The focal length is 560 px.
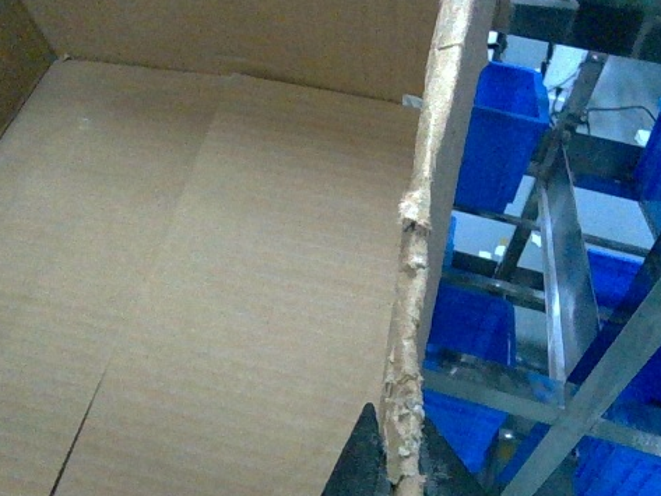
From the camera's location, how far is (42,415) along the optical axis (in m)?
0.272

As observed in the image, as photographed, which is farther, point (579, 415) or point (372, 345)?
point (579, 415)

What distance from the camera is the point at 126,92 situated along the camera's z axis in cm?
38.1

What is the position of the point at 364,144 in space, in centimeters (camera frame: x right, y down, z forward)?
(2.0, -6.1, 34.0)

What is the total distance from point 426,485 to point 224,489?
0.204m

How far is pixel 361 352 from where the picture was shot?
0.914 feet

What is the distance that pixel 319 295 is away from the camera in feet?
0.968

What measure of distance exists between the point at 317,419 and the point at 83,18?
11.49 inches

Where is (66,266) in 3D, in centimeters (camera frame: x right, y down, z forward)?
(-14.9, 1.0, 31.7)

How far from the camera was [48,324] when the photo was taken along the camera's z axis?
29.9 cm

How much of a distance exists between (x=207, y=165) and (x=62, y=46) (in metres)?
0.147

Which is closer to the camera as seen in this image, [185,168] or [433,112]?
[433,112]

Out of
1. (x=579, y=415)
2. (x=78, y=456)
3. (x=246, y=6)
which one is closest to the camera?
(x=78, y=456)

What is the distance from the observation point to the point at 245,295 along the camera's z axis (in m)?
0.298

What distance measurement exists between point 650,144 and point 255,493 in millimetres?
1030

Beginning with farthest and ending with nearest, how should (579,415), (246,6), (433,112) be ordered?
(579,415)
(246,6)
(433,112)

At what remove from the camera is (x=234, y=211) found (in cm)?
32.5

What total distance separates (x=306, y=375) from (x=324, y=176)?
0.391ft

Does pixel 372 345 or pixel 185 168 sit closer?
pixel 372 345

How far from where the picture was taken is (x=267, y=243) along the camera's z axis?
0.312 m

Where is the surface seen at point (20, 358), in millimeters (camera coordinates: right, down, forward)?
(-161, 58, 289)

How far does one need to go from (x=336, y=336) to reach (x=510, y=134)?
0.733 metres

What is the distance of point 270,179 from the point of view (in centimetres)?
33.3
